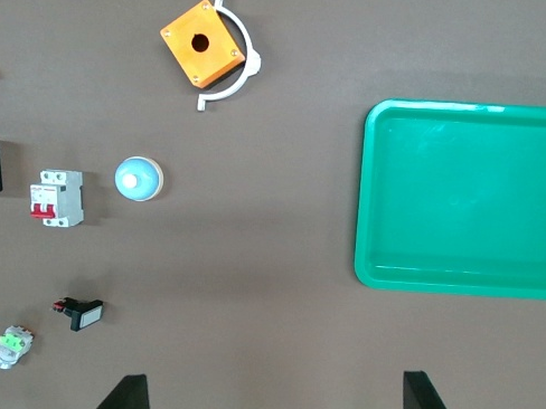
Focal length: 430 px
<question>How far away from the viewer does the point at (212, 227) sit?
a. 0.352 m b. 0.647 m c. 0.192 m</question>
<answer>b</answer>
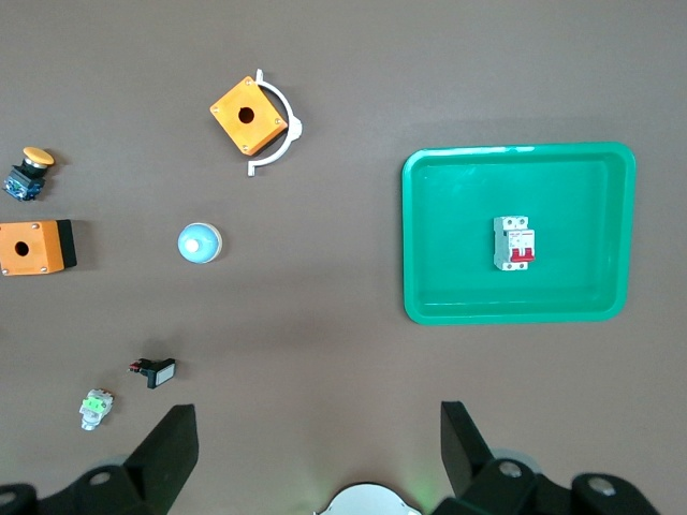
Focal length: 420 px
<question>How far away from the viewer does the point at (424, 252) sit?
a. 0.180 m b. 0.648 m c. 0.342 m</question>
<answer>b</answer>
